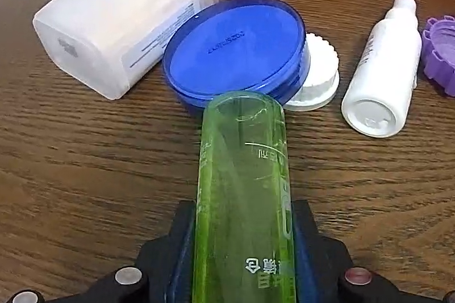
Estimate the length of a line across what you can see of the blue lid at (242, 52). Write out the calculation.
Real size ~ 6.4 cm
Edge pixels: (161, 60), (306, 46)
Size in the image = sqrt((306 - 161)**2 + (60 - 46)**2) = 146 px
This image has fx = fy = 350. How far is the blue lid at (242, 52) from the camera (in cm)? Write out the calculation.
Depth = focal length * real size / size in the image = 350 * 6.4 / 146 = 15.3 cm
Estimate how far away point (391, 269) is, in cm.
11.5
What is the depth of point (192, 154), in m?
0.145
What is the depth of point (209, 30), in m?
0.157
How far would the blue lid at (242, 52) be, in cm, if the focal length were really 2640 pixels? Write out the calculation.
Depth = focal length * real size / size in the image = 2640 * 6.4 / 146 = 115.7 cm
